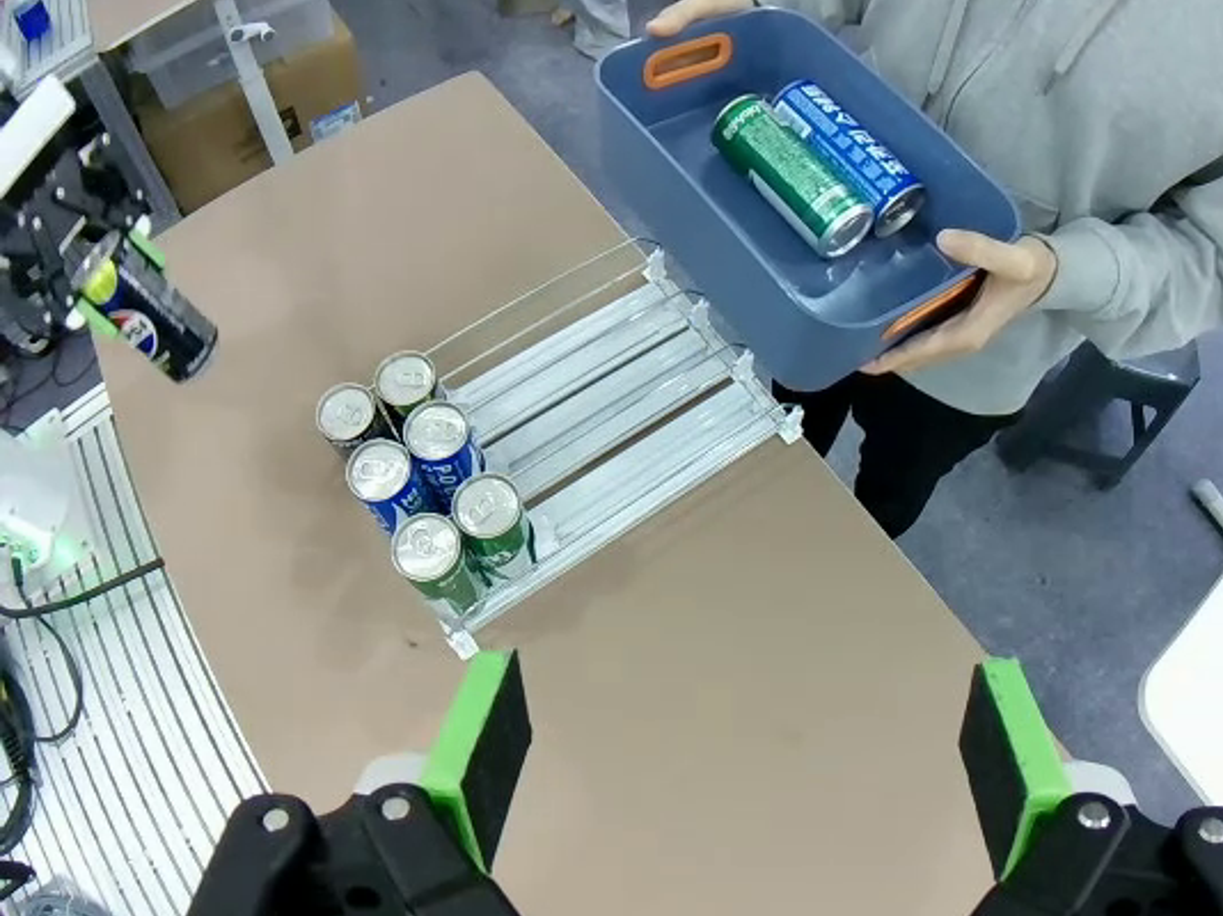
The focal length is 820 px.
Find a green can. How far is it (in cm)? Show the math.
Pixel: (782, 163)
Edges: (766, 200), (815, 152)
Size in the image = √((815 − 766)² + (200 − 152)²) = 69 px
Physical size ≈ 5.0 cm
Depth = focal length × physical size ÷ size in the image = 820 × 5.0 ÷ 69 = 59.4 cm
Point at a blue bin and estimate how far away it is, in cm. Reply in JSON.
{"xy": [811, 317], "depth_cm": 49.2}
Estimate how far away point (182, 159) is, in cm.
165.4
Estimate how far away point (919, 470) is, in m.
1.074
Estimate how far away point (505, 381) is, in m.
0.780
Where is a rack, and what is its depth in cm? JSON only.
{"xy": [603, 390], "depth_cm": 78.7}
